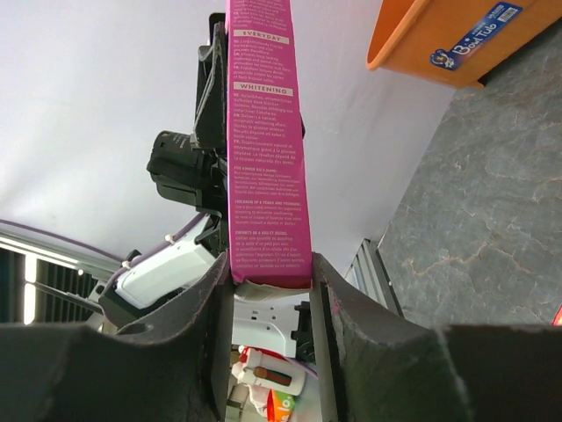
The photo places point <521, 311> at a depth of 32.0 cm.
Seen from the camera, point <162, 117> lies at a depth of 71.0 cm.
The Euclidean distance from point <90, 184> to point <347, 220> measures 59.6 cm.
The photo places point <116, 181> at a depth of 77.5 cm.
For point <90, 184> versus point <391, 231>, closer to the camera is point <391, 231>.
